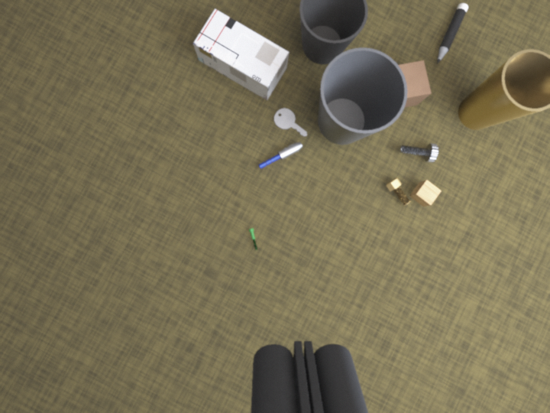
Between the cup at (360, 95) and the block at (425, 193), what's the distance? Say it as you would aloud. fifteen centimetres
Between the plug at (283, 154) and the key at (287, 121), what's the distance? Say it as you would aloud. five centimetres
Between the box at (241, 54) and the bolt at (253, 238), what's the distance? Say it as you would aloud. twenty-two centimetres
